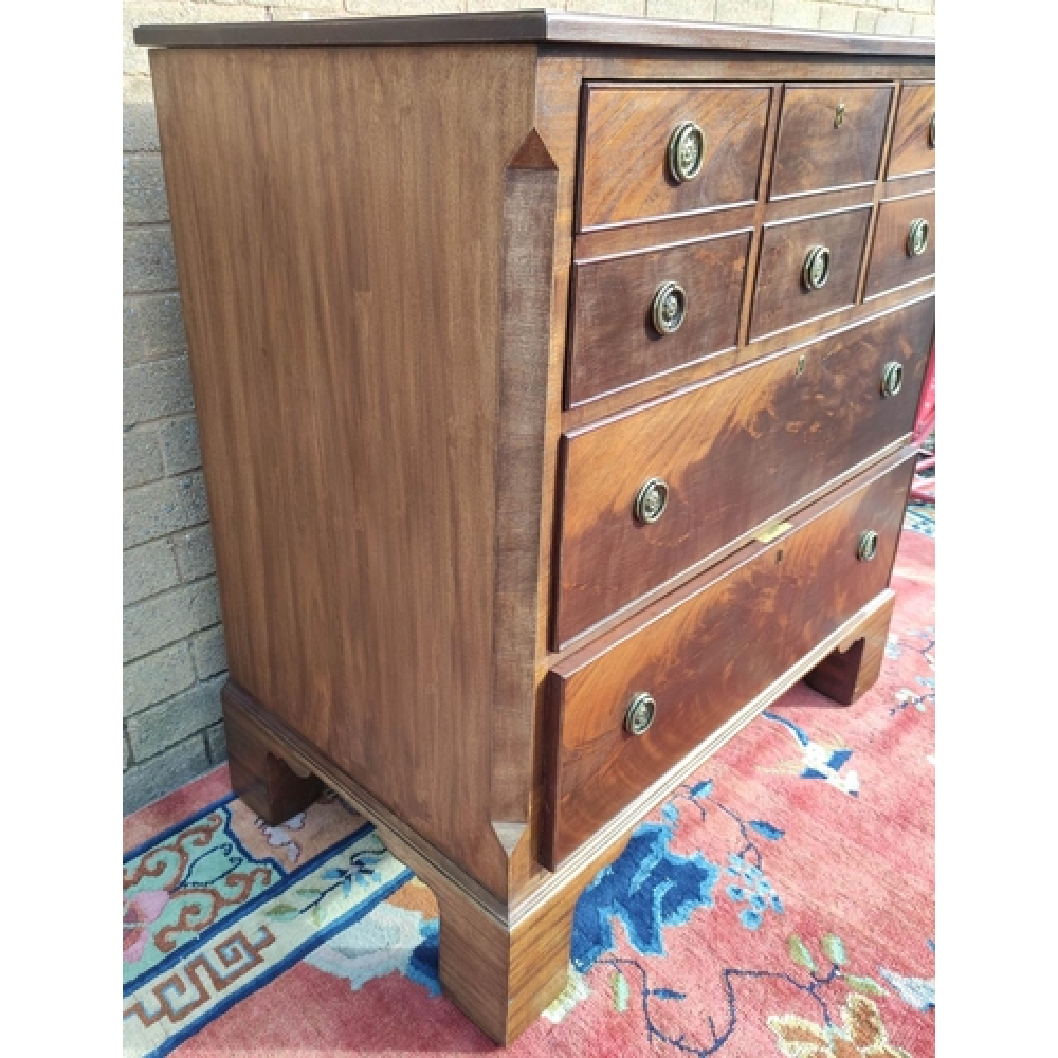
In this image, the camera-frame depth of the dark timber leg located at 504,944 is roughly 146 centimeters.
